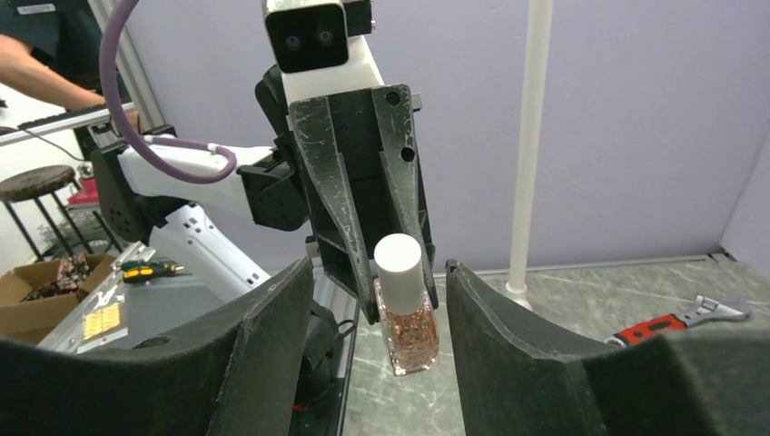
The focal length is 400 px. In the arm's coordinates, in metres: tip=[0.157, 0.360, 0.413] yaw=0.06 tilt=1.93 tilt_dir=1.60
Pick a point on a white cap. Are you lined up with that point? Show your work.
White cap: at (397, 250)
Going straight down, the gripper lands at: (381, 300)
Error right in the image ~ 0.009 m
Error up in the image ~ -0.013 m, ignoring height (the point only appears above the landing spot because of the viewpoint)
Image right, in the arm's axes = (cos(yaw), sin(yaw)) = (cos(0.06), sin(0.06)) = (0.998, 0.060)
Image up, in the arm's axes = (-sin(yaw), cos(yaw)) = (-0.060, 0.998)
Move = error right * image right + error up * image up = 0.009 * (0.998, 0.060) + (-0.013) * (-0.060, 0.998) = (0.010, -0.012) m
Target = tip + move = (0.157, 0.360) + (0.010, -0.012) = (0.167, 0.348) m
Distance to move = sqrt(0.010**2 + (-0.012)**2) = 0.016 m
Lined up (within 0.02 m)? 0.016 < 0.02, so yes
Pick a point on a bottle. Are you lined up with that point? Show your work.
Bottle: at (408, 317)
Going straight down, the gripper lands at: (381, 300)
Error right in the image ~ 0.011 m
Error up in the image ~ -0.012 m
Image right, in the arm's axes = (cos(yaw), sin(yaw)) = (cos(0.06), sin(0.06)) = (0.998, 0.060)
Image up, in the arm's axes = (-sin(yaw), cos(yaw)) = (-0.060, 0.998)
Move = error right * image right + error up * image up = 0.011 * (0.998, 0.060) + (-0.012) * (-0.060, 0.998) = (0.012, -0.011) m
Target = tip + move = (0.157, 0.360) + (0.012, -0.011) = (0.169, 0.349) m
Distance to move = sqrt(0.012**2 + (-0.011)**2) = 0.016 m
Lined up (within 0.02 m)? 0.016 < 0.02, so yes
